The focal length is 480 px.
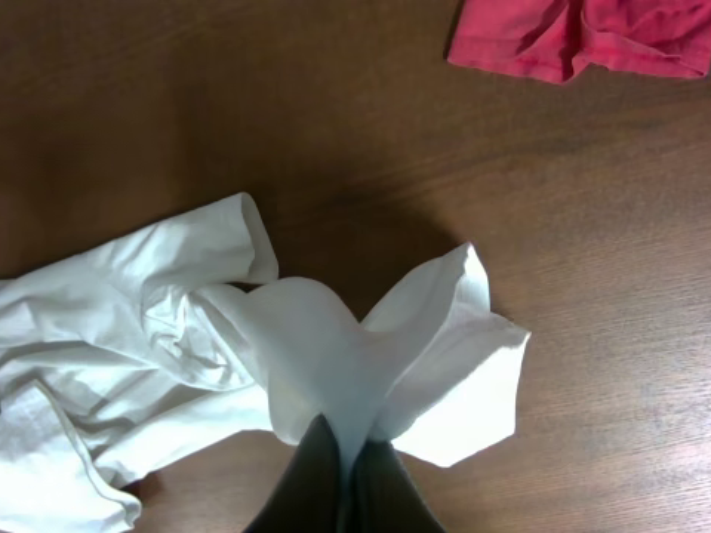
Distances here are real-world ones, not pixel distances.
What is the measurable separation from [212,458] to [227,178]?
0.241 m

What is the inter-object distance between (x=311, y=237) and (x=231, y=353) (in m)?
0.109

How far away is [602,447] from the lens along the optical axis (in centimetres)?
35.2

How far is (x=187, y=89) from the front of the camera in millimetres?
383

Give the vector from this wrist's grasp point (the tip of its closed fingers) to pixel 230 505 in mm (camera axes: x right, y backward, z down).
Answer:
(-107, -323, 175)

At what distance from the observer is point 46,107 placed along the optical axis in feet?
1.344

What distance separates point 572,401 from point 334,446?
32.4cm

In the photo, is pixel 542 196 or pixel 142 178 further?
pixel 142 178

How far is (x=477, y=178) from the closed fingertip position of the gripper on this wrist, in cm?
28.6

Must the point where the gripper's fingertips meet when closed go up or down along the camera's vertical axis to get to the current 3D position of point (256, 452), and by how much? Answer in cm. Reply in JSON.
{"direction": "down", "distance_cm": 12.4}

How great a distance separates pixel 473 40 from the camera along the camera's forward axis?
1.097 ft

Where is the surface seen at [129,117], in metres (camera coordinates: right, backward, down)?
(-0.189, -0.395, -0.125)

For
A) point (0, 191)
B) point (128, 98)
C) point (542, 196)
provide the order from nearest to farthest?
point (542, 196) < point (128, 98) < point (0, 191)

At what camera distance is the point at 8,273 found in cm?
43.6

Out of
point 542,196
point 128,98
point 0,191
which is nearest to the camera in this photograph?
point 542,196

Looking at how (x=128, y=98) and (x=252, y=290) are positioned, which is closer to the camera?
(x=252, y=290)

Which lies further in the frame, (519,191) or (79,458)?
(79,458)

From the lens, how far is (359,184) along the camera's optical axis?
365 millimetres

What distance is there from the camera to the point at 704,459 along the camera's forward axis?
339 mm

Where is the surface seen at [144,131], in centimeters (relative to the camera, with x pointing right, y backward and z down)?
(-17.6, -39.4, -11.3)

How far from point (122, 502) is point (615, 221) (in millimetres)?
463

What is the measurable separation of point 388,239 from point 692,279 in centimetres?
20.8

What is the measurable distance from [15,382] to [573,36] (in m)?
0.524

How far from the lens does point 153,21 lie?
38.2cm

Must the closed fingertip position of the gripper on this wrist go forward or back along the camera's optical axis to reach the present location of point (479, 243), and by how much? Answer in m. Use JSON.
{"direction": "forward", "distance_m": 0.258}

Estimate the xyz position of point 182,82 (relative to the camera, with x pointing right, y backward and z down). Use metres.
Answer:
(-0.140, -0.383, -0.149)

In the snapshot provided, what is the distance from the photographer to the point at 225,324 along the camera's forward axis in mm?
365
